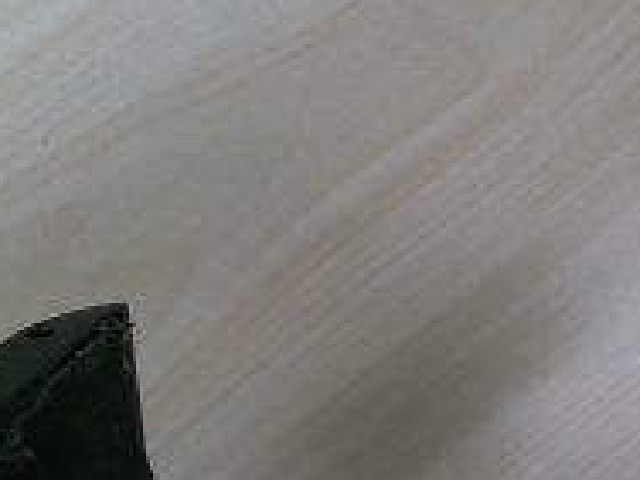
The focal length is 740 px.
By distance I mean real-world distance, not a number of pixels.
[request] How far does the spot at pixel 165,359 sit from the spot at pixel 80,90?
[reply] 59 millimeters
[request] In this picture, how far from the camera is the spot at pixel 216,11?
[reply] 163 millimeters
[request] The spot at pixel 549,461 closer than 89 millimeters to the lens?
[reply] no
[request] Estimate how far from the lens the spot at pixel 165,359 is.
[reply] 162 millimeters
